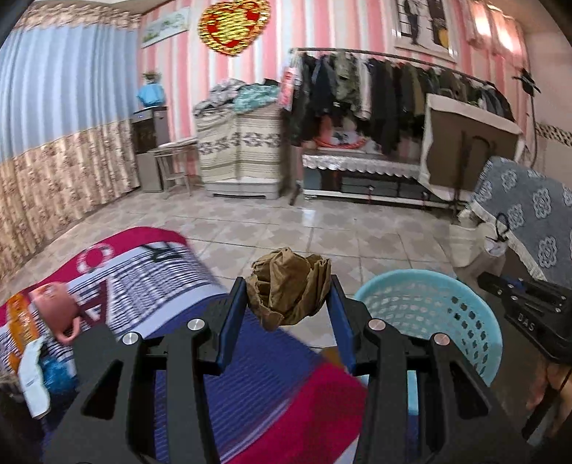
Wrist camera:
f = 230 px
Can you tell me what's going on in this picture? A dark two-fingered gripper holds a crumpled brown wad in a room with a tiled floor, a rack of hanging clothes and a light blue basket.
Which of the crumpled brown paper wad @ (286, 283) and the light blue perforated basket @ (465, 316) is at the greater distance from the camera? The light blue perforated basket
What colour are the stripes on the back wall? The wall has pink and white stripes.
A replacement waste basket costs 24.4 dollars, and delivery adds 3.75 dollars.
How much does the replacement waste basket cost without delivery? 24.4 dollars
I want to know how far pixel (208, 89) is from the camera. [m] 2.00 m
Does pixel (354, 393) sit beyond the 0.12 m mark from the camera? Yes
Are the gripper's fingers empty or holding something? Holding something
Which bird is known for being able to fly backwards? The hummingbird is known for flying backwards.
